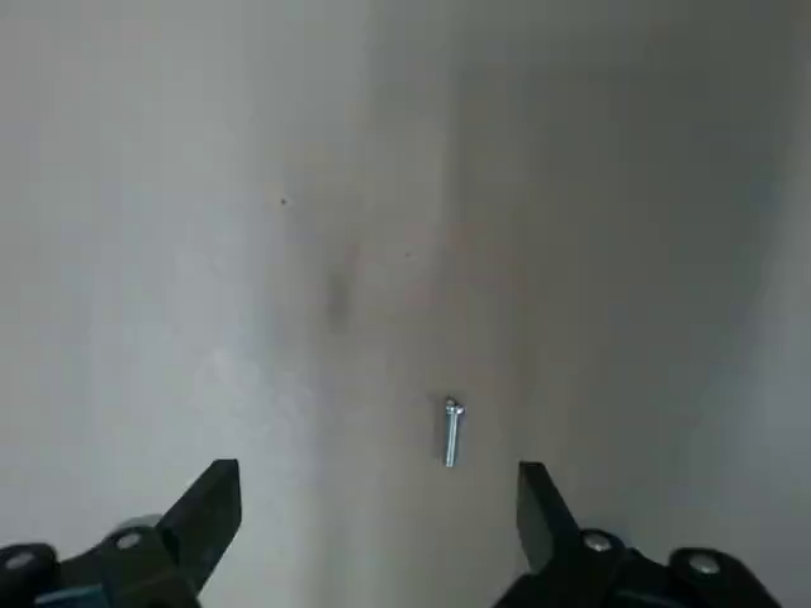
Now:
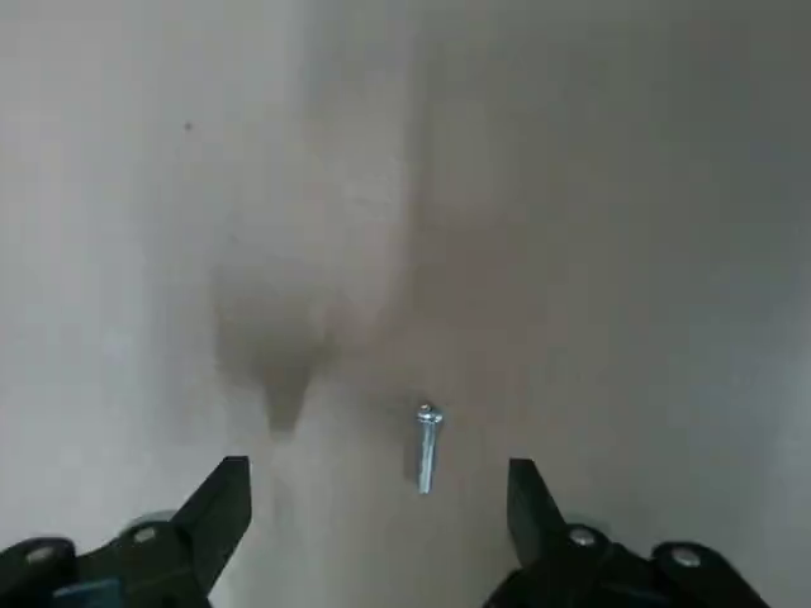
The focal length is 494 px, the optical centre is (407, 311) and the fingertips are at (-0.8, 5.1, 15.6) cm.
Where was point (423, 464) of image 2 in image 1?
[449, 444]
